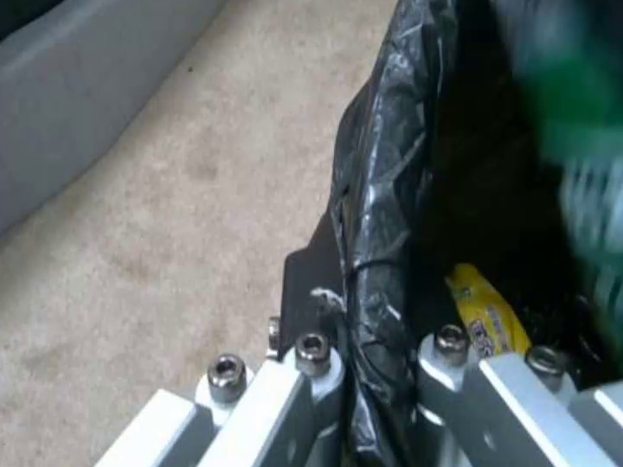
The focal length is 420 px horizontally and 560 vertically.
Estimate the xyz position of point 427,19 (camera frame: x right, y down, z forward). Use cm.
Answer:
(3.5, -4.8, 12.8)

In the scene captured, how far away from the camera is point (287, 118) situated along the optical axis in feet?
2.365

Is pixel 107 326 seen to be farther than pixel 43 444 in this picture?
Yes

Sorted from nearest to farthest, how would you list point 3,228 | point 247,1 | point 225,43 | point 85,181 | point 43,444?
1. point 43,444
2. point 3,228
3. point 85,181
4. point 225,43
5. point 247,1

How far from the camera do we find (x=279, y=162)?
657 millimetres

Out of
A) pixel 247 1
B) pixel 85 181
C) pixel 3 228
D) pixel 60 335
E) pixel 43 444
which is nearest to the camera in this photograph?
pixel 43 444

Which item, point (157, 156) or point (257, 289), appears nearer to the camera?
point (257, 289)

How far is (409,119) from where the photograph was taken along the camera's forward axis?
12.1cm

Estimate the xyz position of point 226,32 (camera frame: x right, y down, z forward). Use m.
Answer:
(-0.183, -0.323, 0.905)

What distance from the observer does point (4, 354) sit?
1.544 ft

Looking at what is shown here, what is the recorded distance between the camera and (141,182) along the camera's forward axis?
64.0cm

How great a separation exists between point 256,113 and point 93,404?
1.450 feet

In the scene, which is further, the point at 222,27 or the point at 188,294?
the point at 222,27

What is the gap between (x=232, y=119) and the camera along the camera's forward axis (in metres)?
0.729

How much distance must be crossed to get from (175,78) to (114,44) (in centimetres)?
16.5

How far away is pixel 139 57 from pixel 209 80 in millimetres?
132

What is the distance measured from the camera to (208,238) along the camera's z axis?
0.572 metres

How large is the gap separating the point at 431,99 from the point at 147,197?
571 mm

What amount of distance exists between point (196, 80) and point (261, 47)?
149mm

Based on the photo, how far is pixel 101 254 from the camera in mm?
558

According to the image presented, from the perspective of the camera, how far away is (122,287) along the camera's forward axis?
0.525 m

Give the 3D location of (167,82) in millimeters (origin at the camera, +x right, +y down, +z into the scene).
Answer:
(-274, -215, 799)

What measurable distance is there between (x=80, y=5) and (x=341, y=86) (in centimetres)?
42.2
